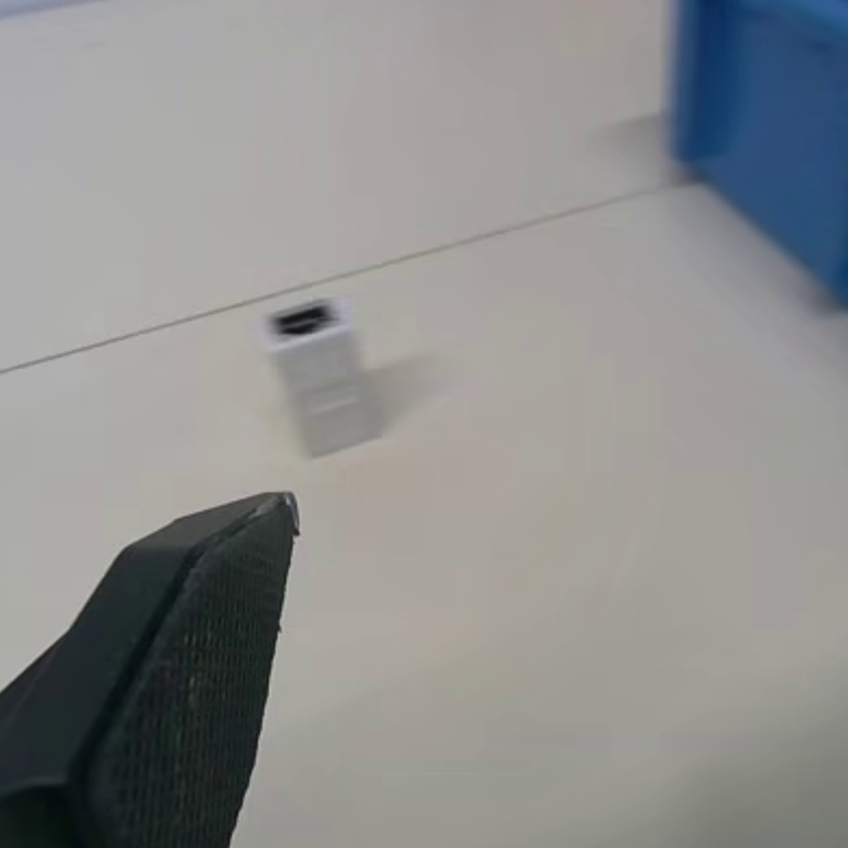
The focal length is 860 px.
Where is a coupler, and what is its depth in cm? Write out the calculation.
Pixel: (319, 369)
Edges: (300, 306), (348, 448)
Size in pixels = sqrt((348 - 300)^2 + (448 - 306)^2) = 150 px
Real size ≈ 3.7 cm
Depth = focal length * real size / size in pixels = 860 * 3.7 / 150 = 21.2 cm
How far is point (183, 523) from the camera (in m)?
0.09
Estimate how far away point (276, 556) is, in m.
0.10
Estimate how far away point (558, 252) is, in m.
0.29
